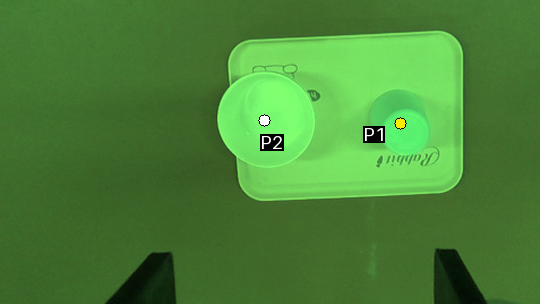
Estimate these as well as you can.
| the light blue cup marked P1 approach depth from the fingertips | 13.4 inches |
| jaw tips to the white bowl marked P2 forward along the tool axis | 16.3 inches |
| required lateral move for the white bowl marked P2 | left |
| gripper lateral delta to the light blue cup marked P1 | right by 3.4 inches |
